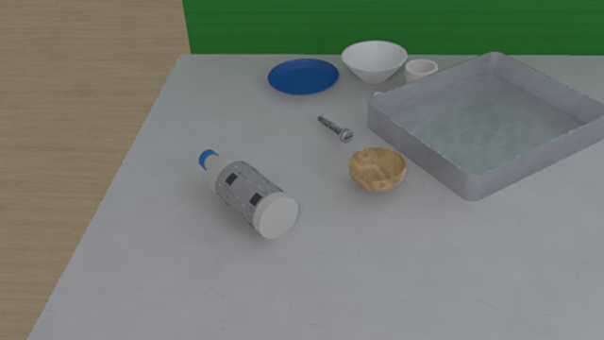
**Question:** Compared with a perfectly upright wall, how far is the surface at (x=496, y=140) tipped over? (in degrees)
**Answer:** 90

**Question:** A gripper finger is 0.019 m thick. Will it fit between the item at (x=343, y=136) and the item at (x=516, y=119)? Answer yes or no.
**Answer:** yes

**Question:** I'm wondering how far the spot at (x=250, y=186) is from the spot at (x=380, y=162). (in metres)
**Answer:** 0.218

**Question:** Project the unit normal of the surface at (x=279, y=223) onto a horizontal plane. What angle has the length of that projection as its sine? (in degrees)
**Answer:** 90

